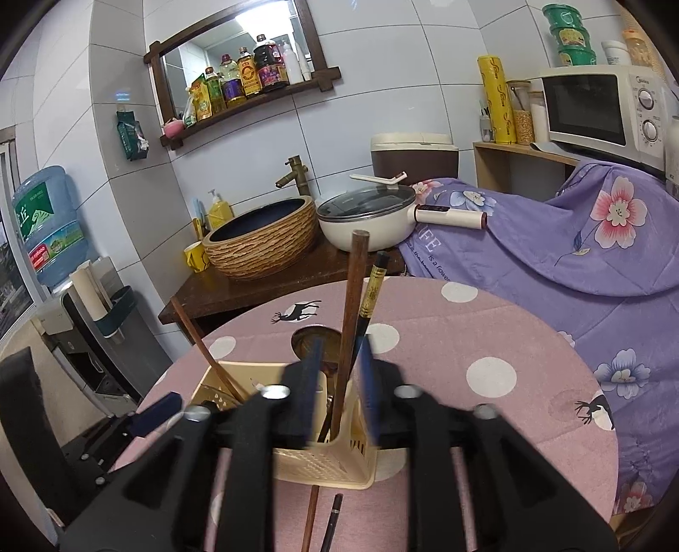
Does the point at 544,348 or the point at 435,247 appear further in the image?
the point at 435,247

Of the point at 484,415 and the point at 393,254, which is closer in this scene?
the point at 484,415

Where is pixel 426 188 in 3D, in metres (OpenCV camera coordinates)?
(0.256, -0.250, 0.709)

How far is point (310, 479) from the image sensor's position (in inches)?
8.62

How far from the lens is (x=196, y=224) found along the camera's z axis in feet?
3.205

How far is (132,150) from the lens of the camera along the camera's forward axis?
61.0cm

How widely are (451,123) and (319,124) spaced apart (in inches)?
21.29

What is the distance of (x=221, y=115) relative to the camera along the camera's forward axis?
766 mm

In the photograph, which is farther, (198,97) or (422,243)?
(198,97)

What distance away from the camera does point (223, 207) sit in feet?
3.177

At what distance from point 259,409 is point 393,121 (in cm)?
106.1

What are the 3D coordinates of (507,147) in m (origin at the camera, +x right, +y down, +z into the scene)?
(0.597, -0.449, 0.701)

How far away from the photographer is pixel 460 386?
0.292 m

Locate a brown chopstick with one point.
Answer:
[350,306]

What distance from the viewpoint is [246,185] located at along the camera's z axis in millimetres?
982

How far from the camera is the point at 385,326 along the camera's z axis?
0.434 meters

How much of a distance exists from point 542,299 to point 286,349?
1.802 feet

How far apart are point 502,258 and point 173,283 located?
105.8cm
